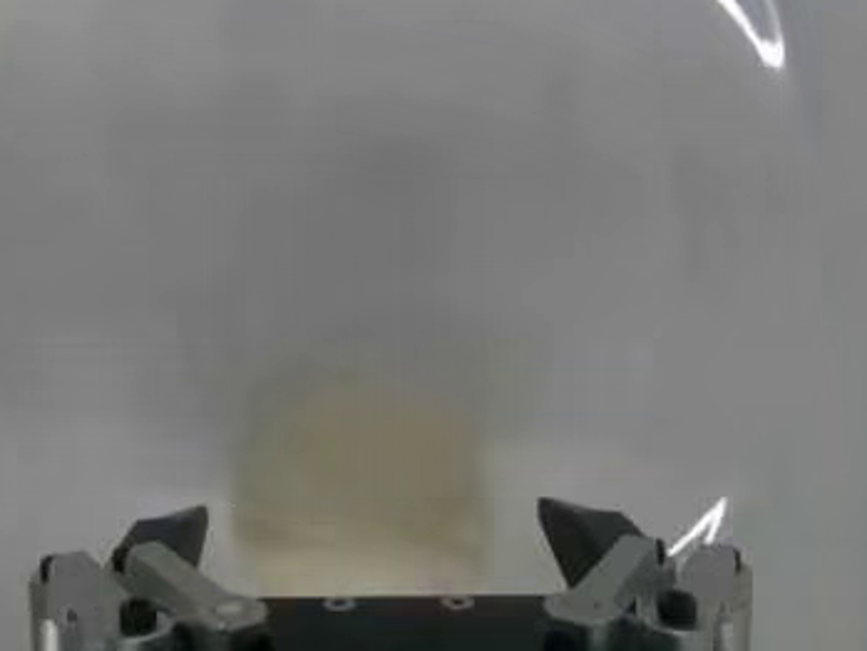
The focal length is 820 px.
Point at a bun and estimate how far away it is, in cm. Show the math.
Pixel: (361, 458)
Endpoints: (234, 487), (482, 478)
Span in pixels = sqrt((482 - 234)^2 + (487 - 478)^2) = 248 px
Real span: about 8.0 cm
Depth = focal length * real span / span in pixels = 820 * 8.0 / 248 = 26.5 cm
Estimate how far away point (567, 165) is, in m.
0.27
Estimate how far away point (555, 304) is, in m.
0.27
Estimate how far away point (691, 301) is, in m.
0.28
